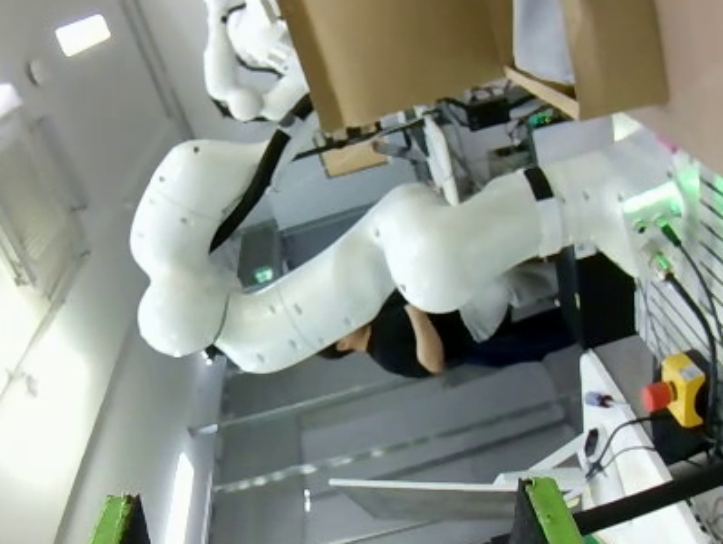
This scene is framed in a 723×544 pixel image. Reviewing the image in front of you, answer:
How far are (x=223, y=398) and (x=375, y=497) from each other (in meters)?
3.74

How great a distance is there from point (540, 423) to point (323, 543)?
1393mm

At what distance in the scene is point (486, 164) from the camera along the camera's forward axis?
253.6cm

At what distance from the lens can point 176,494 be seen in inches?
129.32

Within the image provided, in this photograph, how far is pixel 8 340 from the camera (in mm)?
2386

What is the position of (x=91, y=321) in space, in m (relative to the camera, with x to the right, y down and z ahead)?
(-1.347, 0.236, 3.098)

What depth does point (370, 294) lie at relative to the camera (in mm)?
837

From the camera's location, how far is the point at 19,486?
2.15 metres

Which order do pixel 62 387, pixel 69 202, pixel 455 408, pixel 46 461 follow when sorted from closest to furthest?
1. pixel 46 461
2. pixel 62 387
3. pixel 69 202
4. pixel 455 408

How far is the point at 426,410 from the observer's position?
3.92m

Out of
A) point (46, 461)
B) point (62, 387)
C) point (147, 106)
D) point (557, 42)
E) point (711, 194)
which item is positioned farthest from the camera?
point (147, 106)

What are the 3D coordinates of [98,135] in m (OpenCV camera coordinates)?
(-1.601, -0.872, 3.797)

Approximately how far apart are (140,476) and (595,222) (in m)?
2.90

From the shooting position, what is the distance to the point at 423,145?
2824mm

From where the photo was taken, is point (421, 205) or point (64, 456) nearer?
point (421, 205)

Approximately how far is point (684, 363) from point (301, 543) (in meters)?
2.78

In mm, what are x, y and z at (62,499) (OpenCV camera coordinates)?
(-1213, 918, 2379)

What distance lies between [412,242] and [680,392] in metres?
0.42

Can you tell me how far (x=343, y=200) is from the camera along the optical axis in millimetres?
5035

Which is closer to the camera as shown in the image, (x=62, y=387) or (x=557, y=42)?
(x=557, y=42)

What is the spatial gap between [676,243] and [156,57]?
211.84 inches

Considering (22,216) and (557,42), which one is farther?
(22,216)

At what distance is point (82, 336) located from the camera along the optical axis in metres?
2.96
